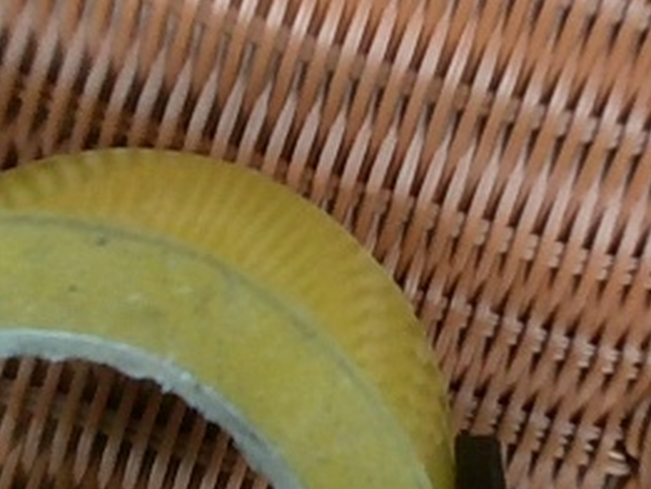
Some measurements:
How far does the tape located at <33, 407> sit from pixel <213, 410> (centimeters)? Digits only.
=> 10.2
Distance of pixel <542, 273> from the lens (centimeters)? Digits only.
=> 18.6
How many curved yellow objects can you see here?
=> There is one curved yellow object.
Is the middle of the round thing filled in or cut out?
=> Cut out, with the weave showing through
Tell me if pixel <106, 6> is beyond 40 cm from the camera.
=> No
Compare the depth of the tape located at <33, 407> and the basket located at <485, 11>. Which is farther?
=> tape
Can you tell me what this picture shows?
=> It shows part of a yellow ring with a ridged rim and a pale, rough inner edge against a brown woven wicker surface, with a small dark object at the bottom right.
